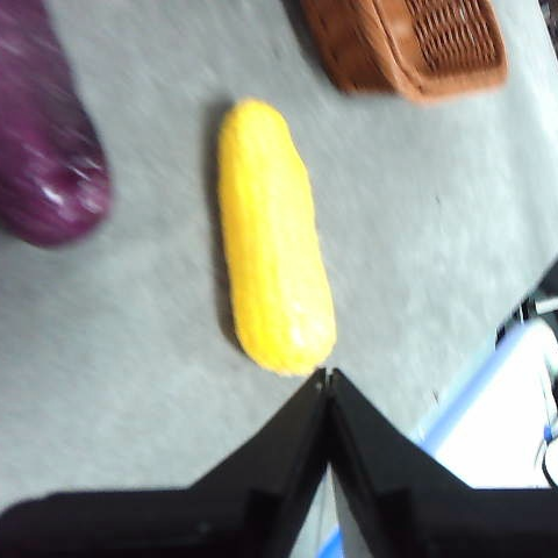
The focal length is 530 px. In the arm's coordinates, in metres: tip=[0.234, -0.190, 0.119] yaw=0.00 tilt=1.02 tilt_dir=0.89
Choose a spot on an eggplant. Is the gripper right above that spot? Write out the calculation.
Eggplant: at (28, 148)
Going straight down, the gripper lands at: (128, 422)
Gap right in the picture ≈ -0.060 m
Gap up in the picture ≈ 0.079 m
Picture right, in the arm's axes = (cos(yaw), sin(yaw)) = (cos(0.00), sin(0.00)) = (1.000, 0.000)
Picture up, in the arm's axes = (-sin(yaw), cos(yaw)) = (0.000, 1.000)
Move = gap right × picture right + gap up × picture up = -0.060 × (1.000, 0.000) + 0.079 × (0.000, 1.000) = (-0.060, 0.079) m
Goal = tip + move = (0.234, -0.190) + (-0.060, 0.079) = (0.174, -0.111) m
Length of the move = √((-0.060)² + 0.079²) = 0.099 m
Lined up (within 0.02 m)? 0.099 ≥ 0.02, so no
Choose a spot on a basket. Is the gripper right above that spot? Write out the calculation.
Basket: at (426, 51)
Going straight down, the gripper lands at: (128, 422)
Gap right in the picture ≈ 0.215 m
Gap up in the picture ≈ 0.321 m
Picture right, in the arm's axes = (cos(yaw), sin(yaw)) = (cos(0.00), sin(0.00)) = (1.000, 0.000)
Picture up, in the arm's axes = (-sin(yaw), cos(yaw)) = (0.000, 1.000)
Move = gap right × picture right + gap up × picture up = 0.215 × (1.000, 0.000) + 0.321 × (0.000, 1.000) = (0.215, 0.321) m
Goal = tip + move = (0.234, -0.190) + (0.215, 0.321) = (0.449, 0.131) m
Length of the move = √(0.215² + 0.321²) = 0.386 m
Lined up (within 0.02 m)? 0.386 ≥ 0.02, so no
